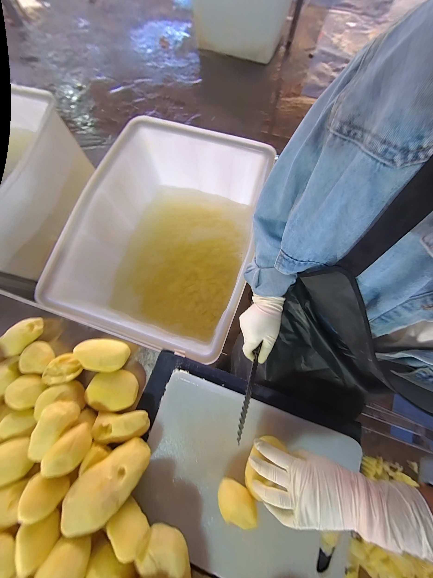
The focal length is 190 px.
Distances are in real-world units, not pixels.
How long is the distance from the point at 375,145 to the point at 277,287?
0.246 meters

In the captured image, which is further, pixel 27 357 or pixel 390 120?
pixel 27 357

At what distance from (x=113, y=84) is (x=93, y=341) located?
8.302 feet

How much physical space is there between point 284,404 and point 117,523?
33.2 centimetres

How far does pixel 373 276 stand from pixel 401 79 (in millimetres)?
139

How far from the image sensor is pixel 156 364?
0.412m

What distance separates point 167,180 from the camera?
1.017 metres

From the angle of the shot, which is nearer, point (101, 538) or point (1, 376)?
point (101, 538)

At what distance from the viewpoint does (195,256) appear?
1.016 m

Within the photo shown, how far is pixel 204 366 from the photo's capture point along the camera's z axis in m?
0.406

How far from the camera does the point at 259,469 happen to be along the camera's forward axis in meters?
0.296

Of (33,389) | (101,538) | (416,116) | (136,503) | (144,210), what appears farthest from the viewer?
(144,210)

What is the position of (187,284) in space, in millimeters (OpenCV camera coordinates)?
(-155, -23, 993)

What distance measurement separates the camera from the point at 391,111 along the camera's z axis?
11.0 cm

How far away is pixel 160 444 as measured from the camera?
1.196ft

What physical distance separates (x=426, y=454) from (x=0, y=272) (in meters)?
1.582

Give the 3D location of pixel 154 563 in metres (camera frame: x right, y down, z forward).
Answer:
(-0.092, 0.408, 0.275)

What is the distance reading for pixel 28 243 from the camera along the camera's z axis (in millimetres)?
903

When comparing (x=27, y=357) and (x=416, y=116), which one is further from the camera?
(x=27, y=357)

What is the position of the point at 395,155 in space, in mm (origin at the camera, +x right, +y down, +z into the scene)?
(114, -85, 118)

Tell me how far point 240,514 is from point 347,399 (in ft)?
0.955

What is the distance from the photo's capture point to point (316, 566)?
31.8 centimetres

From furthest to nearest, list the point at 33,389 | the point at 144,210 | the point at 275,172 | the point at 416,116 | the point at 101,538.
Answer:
the point at 144,210 → the point at 33,389 → the point at 101,538 → the point at 275,172 → the point at 416,116
